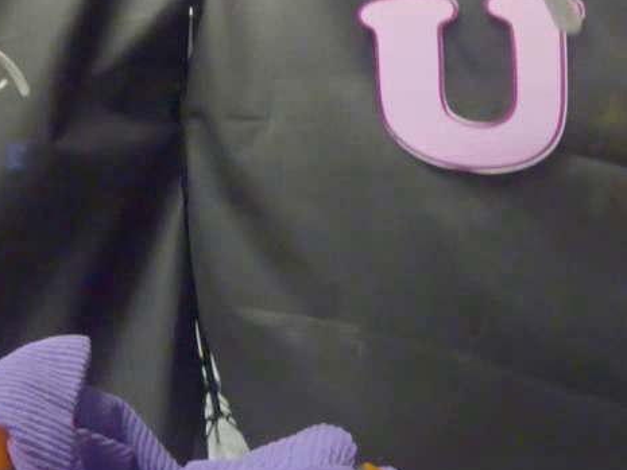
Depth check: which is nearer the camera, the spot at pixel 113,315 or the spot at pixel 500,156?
spot at pixel 500,156
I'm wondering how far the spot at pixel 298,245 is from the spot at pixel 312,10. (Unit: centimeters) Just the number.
42.3
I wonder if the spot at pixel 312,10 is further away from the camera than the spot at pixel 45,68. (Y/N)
Y.
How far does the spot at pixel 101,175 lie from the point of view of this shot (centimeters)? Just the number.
59.1
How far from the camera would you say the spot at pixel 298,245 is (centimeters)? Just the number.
63.8
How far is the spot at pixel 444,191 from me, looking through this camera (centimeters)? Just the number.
53.7
